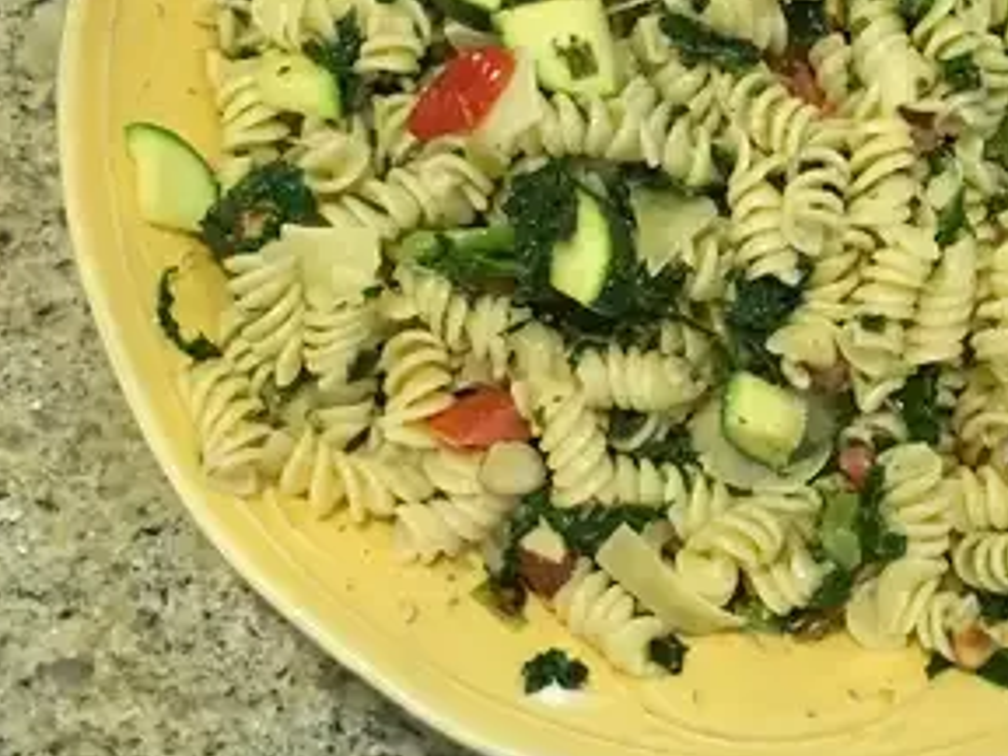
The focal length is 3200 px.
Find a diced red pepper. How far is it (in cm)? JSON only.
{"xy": [463, 92], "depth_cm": 78.3}
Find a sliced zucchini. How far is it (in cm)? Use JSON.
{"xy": [565, 43], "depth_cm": 78.3}
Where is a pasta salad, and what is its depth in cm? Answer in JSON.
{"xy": [789, 106], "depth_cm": 78.8}
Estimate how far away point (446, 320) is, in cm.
77.4
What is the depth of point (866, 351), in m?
0.771
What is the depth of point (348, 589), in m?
0.772
